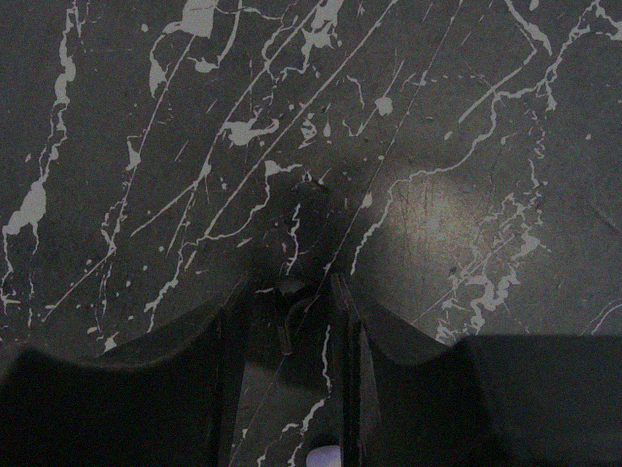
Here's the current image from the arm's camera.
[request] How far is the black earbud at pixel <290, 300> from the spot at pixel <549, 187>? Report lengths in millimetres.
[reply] around 109 millimeters
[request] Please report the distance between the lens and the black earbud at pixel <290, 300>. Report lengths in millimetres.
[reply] around 157 millimeters
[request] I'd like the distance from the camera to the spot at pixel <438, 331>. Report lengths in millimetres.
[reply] around 152 millimeters
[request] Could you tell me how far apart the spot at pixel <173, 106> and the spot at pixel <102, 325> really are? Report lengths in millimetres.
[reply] around 99 millimeters
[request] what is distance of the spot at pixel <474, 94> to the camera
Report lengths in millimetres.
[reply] around 141 millimeters
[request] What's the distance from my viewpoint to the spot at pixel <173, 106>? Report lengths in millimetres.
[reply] around 152 millimeters
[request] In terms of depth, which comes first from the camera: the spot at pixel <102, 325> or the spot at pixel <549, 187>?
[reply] the spot at pixel <549, 187>
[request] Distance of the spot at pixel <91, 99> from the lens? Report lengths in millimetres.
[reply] around 155 millimeters
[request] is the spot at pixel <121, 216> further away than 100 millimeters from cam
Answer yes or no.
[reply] yes
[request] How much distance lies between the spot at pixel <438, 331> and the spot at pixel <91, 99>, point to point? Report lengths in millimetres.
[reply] around 169 millimeters
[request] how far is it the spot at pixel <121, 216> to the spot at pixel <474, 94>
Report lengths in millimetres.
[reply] around 148 millimeters
